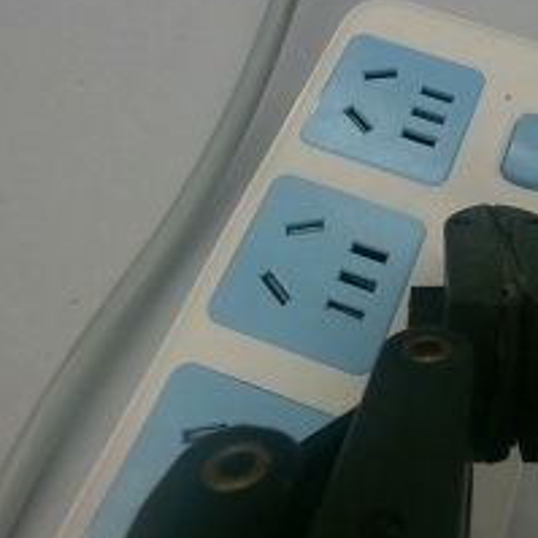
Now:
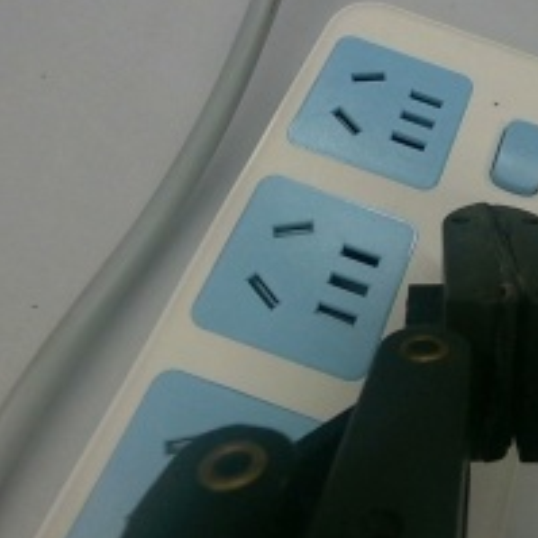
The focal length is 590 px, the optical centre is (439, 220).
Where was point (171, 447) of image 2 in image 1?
[188, 436]
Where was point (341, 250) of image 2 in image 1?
[351, 247]
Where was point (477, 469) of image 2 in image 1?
[479, 469]
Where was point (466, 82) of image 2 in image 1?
[478, 76]
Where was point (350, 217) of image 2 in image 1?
[360, 214]
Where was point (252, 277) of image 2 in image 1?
[266, 274]
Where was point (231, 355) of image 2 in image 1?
[244, 349]
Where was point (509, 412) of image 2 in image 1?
[510, 408]
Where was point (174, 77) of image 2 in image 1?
[198, 78]
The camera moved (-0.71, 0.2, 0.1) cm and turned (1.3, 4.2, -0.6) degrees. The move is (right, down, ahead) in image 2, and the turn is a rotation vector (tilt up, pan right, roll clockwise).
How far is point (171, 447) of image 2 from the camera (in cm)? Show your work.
Match in image 1: (188, 436)
Lens distortion: small
With the camera's turn undone = (188, 436) rotated by (-1.3, -4.2, 0.6) degrees = (130, 456)
Shift in x = 130 - 171 = -41 px
Pixels from centre = 130 - 439 = -309 px
Depth = (focal length * move right - pixels from centre * move ahead) / shift = (590 * (-0.71) - (-309) * 0.1) / (-41) = (-418.9 - (-30.9)) / (-41) = -388 / (-41) = 9.5 cm
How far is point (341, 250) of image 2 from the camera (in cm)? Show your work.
Match in image 1: (351, 247)
Lens distortion: small
With the camera's turn undone = (351, 247) rotated by (-1.3, -4.2, 0.6) degrees = (306, 260)
Shift in x = 306 - 341 = -35 px
Pixels from centre = 306 - 439 = -133 px
Depth = (focal length * move right - pixels from centre * move ahead) / shift = (590 * (-0.71) - (-133) * 0.1) / (-35) = (-418.9 - (-13.3)) / (-35) = -405.6 / (-35) = 11.6 cm
